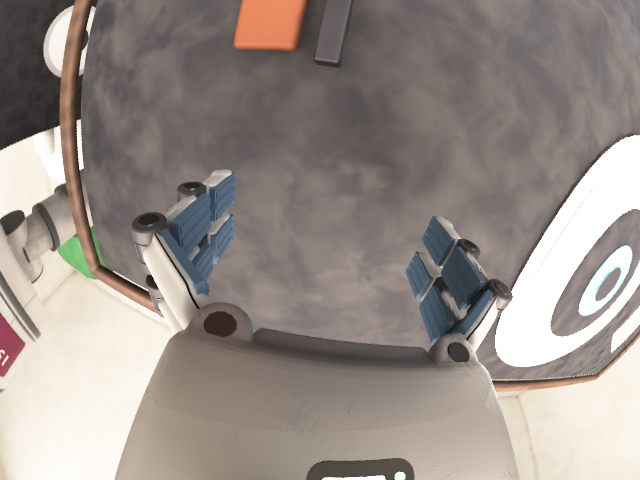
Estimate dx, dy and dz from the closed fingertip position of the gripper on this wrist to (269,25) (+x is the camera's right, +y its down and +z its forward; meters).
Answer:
(-0.042, -0.143, -0.025)

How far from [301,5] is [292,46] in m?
0.034

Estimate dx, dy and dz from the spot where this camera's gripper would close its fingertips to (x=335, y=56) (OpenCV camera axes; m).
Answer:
(0.003, -0.104, -0.029)

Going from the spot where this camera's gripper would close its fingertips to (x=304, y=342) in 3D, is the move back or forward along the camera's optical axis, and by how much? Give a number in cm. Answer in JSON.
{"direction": "back", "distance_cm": 9.4}

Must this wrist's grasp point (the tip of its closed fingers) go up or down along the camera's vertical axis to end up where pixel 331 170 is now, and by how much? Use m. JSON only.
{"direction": "up", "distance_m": 0.048}

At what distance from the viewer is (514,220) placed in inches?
7.36

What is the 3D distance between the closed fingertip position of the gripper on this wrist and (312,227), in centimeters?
7.3

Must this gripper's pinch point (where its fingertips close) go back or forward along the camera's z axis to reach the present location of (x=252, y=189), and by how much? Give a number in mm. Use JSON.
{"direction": "forward", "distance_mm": 59}

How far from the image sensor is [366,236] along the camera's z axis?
21.8 centimetres

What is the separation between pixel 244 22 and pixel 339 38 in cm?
7.6

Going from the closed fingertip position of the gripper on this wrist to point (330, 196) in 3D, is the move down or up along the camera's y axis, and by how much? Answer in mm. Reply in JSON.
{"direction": "up", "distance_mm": 28}

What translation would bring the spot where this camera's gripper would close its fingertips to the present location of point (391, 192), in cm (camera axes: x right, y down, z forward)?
(5.3, -3.1, 4.5)

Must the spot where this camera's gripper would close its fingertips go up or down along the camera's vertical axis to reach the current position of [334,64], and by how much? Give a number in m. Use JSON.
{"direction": "up", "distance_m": 0.101}

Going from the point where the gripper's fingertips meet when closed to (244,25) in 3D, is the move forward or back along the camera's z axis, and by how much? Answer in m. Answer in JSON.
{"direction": "back", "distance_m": 0.025}

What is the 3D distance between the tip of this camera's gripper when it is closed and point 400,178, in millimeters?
81

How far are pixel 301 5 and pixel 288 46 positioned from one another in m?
0.035

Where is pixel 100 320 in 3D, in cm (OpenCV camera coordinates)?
(-205.4, 75.3, 154.3)

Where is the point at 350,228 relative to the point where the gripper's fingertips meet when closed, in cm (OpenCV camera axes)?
(2.1, -0.2, 6.8)

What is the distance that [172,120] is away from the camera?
178 millimetres

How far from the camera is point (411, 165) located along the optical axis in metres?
0.179
